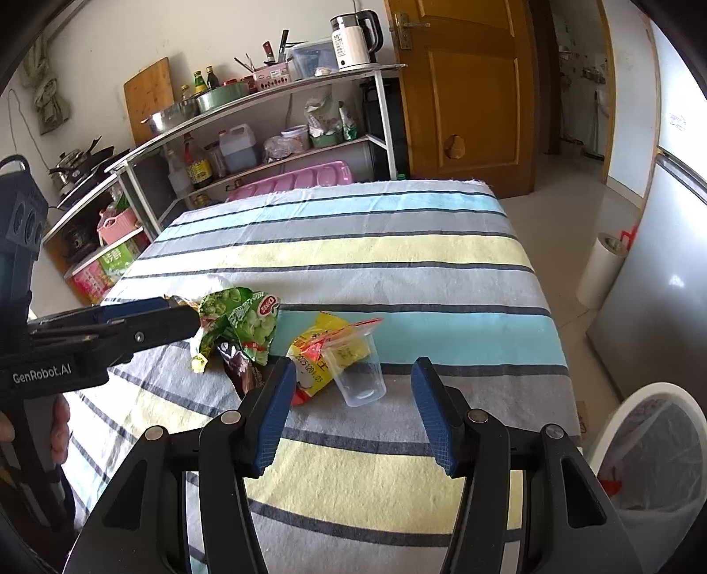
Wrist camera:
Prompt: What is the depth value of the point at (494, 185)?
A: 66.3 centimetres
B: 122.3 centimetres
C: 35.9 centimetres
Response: B

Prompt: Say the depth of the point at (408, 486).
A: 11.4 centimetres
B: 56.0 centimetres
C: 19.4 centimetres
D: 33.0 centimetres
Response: A

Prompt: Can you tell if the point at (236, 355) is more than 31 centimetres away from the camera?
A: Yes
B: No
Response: B

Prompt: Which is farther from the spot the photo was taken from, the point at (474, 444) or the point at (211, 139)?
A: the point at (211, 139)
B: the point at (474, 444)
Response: A

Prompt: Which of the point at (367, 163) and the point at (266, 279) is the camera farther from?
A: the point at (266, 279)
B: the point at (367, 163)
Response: B

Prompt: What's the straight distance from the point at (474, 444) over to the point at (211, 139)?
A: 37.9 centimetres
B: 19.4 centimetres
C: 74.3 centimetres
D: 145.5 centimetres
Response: D

